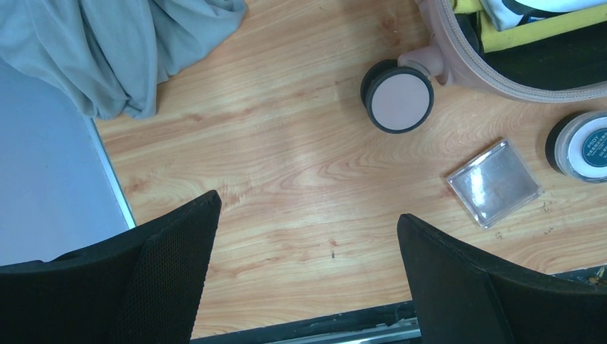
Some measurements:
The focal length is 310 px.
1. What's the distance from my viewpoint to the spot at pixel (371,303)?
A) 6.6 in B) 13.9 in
B)
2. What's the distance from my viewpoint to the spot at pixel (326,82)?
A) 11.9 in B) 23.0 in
A)
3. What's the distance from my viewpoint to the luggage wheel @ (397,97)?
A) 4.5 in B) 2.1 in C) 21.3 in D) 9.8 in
D)
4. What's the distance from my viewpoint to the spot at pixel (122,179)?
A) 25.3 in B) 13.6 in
B)
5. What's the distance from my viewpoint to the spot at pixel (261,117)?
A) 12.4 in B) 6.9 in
A)
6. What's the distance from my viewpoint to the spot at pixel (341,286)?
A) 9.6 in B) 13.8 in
B)
